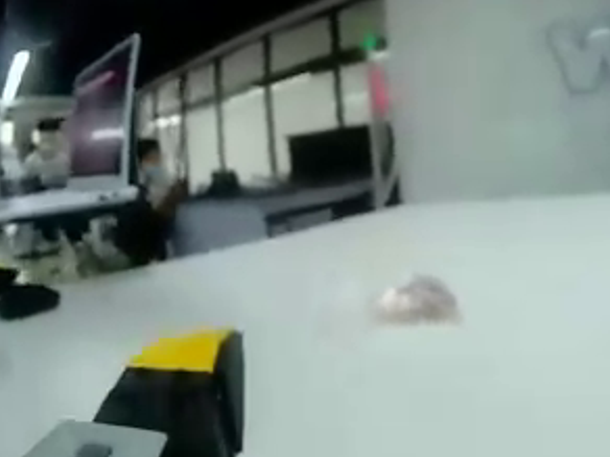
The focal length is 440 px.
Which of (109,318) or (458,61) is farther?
(458,61)

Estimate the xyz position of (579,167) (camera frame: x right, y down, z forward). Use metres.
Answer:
(1.656, -0.326, 2.295)

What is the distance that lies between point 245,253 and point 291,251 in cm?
9.2

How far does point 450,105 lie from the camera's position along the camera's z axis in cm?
270.4

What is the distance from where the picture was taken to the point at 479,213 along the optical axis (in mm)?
963

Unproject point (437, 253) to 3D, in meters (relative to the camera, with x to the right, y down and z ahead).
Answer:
(0.196, 0.040, 0.642)

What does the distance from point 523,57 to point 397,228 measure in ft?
7.162

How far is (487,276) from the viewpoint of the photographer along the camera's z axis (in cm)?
48.2

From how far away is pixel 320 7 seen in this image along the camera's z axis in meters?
3.914

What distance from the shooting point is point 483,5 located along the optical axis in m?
2.414

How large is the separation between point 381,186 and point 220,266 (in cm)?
236.1

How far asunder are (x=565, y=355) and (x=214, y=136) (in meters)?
5.264

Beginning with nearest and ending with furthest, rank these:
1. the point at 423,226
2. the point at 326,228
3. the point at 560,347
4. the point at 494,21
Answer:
the point at 560,347
the point at 423,226
the point at 326,228
the point at 494,21

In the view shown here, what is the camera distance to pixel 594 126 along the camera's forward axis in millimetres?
2195

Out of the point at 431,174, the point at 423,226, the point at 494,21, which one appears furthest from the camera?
the point at 431,174

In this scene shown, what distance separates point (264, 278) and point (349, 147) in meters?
2.562

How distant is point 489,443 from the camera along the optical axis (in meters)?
0.197

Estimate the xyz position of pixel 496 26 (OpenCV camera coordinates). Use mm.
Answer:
(1187, -1290, 2405)

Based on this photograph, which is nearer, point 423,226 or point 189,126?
point 423,226

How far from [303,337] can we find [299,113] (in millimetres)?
4120

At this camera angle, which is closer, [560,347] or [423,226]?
[560,347]

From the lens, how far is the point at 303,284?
0.568 m

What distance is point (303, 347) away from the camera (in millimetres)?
373
